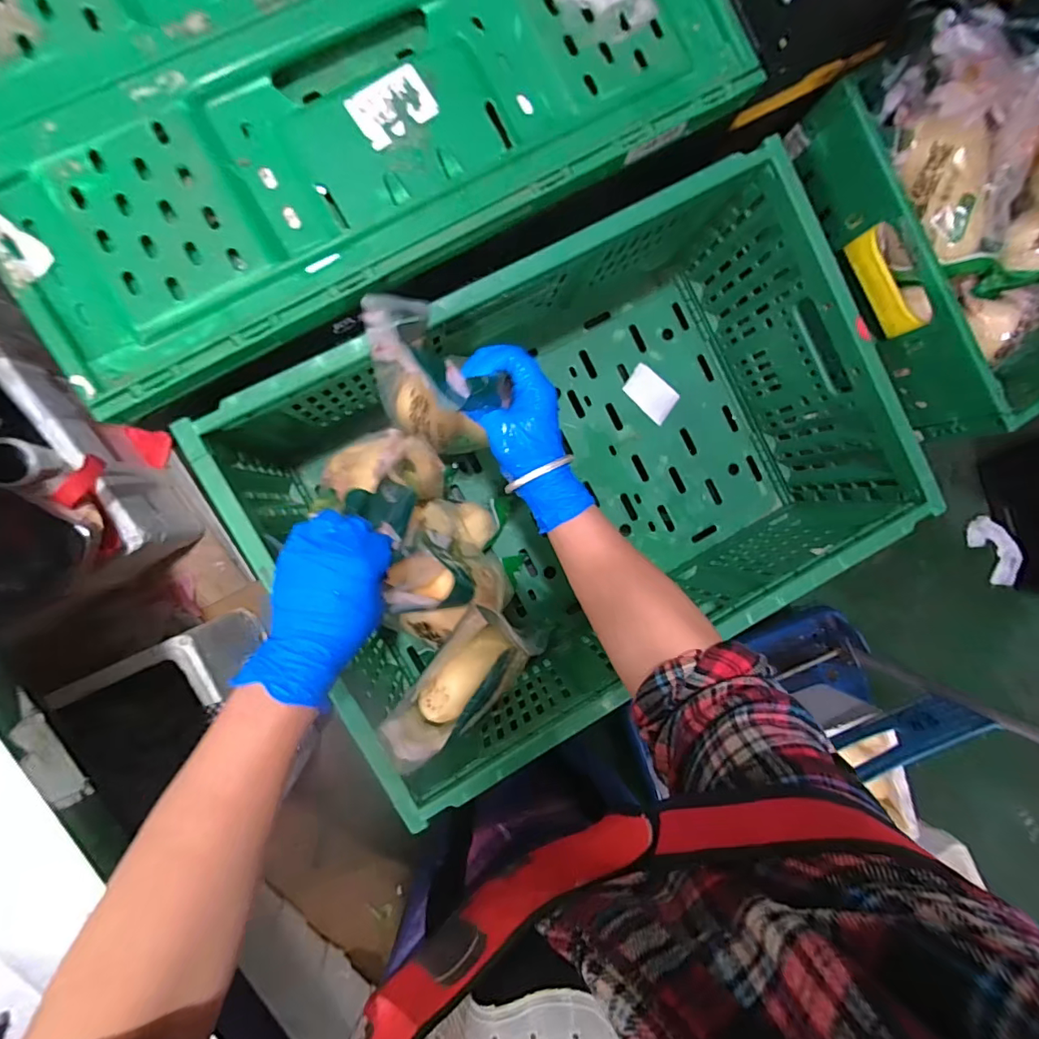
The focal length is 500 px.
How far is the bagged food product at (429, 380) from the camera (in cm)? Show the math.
Edges: (360, 316), (487, 439)
True span ≈ 15.8 cm
Apparent span = sqrt((487 - 360)^2 + (439 - 316)^2) = 177 px
Depth = focal length * true span / apparent span = 500 * 15.8 / 177 = 44.6 cm
